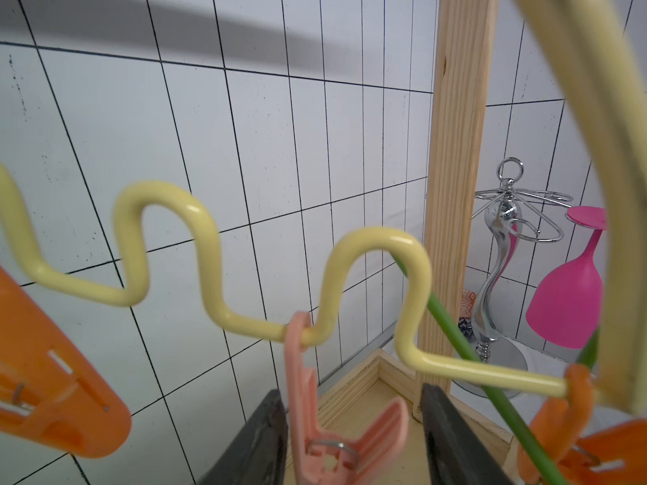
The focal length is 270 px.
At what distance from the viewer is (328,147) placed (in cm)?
39.8

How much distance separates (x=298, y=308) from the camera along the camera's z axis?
1.417ft

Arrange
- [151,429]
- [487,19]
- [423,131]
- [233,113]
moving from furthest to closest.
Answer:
[423,131], [151,429], [233,113], [487,19]

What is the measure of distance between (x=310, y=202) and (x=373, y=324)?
0.306 metres

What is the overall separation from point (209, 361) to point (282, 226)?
18.5 centimetres

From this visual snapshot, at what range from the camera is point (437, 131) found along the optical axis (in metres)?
0.256

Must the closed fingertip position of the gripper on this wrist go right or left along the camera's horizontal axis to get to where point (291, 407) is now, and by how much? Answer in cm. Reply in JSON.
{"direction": "left", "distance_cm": 1.8}

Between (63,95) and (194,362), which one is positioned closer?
(63,95)

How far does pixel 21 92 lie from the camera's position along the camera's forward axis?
0.701ft

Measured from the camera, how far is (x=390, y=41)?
0.426 meters

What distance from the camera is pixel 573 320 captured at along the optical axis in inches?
12.83

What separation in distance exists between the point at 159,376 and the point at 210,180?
0.214 metres

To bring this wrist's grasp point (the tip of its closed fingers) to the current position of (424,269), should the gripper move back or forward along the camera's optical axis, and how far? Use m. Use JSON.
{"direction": "back", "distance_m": 0.022}

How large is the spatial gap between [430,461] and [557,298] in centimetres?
37.6

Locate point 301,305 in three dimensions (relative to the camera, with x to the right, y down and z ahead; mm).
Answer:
(-32, 93, 435)

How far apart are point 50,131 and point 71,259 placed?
0.317ft

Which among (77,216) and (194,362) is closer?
(77,216)

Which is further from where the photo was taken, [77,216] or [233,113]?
[233,113]

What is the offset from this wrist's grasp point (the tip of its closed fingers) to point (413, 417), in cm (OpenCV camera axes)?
(12.6, 19.1, 29.6)

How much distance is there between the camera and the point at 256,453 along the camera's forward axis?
0.231 ft

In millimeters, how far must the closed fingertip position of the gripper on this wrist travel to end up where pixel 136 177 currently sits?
270

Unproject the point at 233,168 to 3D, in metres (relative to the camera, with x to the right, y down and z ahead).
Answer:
(-0.100, -0.079, 0.320)

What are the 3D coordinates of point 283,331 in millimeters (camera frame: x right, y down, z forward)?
(-13, 27, 90)

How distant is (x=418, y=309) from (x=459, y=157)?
8.60 inches

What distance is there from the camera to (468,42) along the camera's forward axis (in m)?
0.217

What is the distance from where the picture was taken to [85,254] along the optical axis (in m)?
0.258

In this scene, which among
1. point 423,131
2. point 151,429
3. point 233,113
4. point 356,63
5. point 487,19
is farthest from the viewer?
point 423,131
